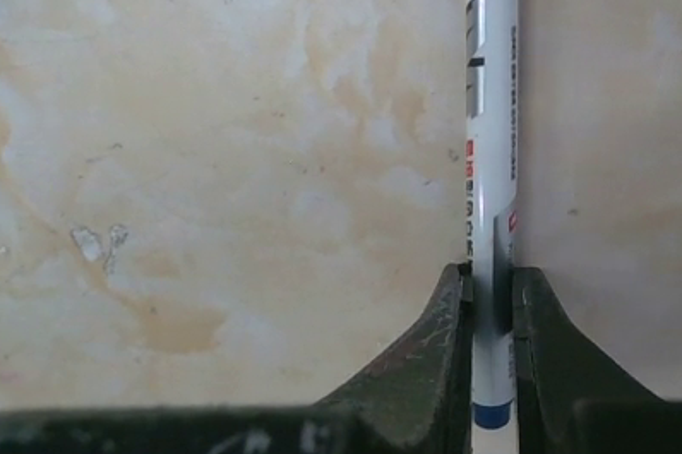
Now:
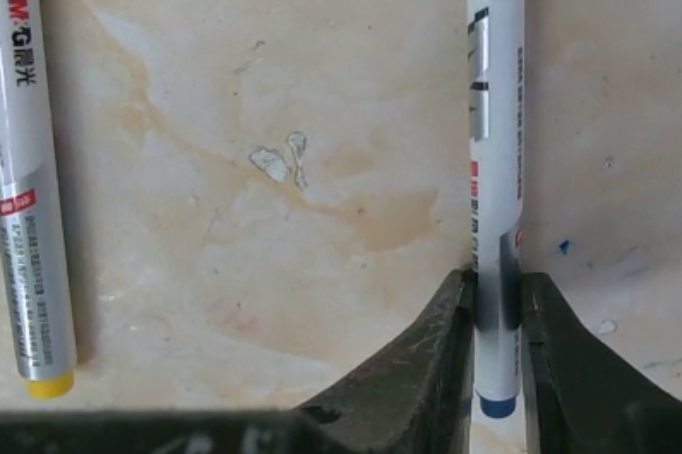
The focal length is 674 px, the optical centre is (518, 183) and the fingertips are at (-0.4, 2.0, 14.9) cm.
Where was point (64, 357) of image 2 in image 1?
out of view
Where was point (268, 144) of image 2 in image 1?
[92, 226]
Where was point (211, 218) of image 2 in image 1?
[14, 271]
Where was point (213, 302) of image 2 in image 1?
out of view
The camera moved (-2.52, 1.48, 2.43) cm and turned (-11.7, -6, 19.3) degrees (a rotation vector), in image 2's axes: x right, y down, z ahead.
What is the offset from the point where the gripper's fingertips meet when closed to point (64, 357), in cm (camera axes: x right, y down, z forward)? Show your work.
Same point in image 1: out of view, so can't triangulate
Depth ≈ 14.6 cm
Right of the camera ≈ -10.0 cm
Down from the camera ≈ 3.8 cm
From the fingertips = (right, down, depth) - fingertips = (-10.0, 3.8, 14.6) - (-0.4, 2.0, 14.9) = (-9.6, 1.8, -0.3) cm
If I closed now, would that point be between the fingertips? no
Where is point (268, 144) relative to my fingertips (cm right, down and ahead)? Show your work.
Same point in image 1: (92, 226)
Lens distortion: small
With the camera's turn undone = (92, 226) rotated by (11.7, 6, -19.3) degrees = (201, 210)
Shift in x = 201 - 268 = -67 px
Pixels from centre = 201 - 518 = -317 px
Depth = (focal length * move right - pixels from centre * move ahead) / shift = (674 * (-2.52) - (-317) * 2.43) / (-67) = (-1698.48 - (-770.31)) / (-67) = -928.17 / (-67) = 13.9 cm
Right of the camera = (x - centre x) * depth / focal length = (268 - 518) * 13.9 / 674 = -5.2 cm
Down from the camera = (y - centre y) * depth / focal length = (144 - 183) * 13.9 / 674 = -0.8 cm
From the fingertips = (right, down, depth) - fingertips = (-5.2, -0.8, 13.9) - (-0.4, 2.0, 14.9) = (-4.8, -2.8, -1.0) cm
If I closed now, would that point be between the fingertips? no
